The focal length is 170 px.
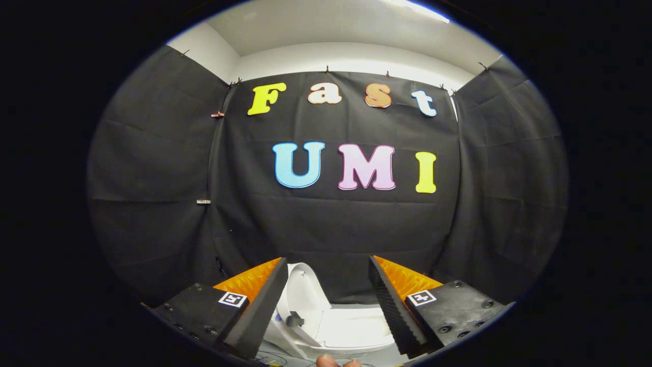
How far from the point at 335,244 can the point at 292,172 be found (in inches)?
22.91

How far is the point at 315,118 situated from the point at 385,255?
46.44 inches

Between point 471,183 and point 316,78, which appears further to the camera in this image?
point 316,78

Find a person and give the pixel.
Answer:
[329, 360]

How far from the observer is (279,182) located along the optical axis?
1.019 m

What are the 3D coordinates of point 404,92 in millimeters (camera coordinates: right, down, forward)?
(617, -930, 1046)

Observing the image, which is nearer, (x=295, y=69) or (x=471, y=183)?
(x=471, y=183)

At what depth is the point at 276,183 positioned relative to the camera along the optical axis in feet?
3.353

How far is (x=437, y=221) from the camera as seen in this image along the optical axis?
101.1cm

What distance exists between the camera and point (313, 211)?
1001 millimetres

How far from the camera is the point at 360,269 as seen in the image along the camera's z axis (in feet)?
3.285

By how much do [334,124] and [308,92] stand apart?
411 mm

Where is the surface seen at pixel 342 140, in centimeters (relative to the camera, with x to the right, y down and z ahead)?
(7.9, -36.9, 104.4)

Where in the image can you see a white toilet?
(351, 326)

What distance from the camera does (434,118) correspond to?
103.0 cm

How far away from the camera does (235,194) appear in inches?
39.89

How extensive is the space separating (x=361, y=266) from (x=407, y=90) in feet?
5.252

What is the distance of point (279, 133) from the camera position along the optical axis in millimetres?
1052
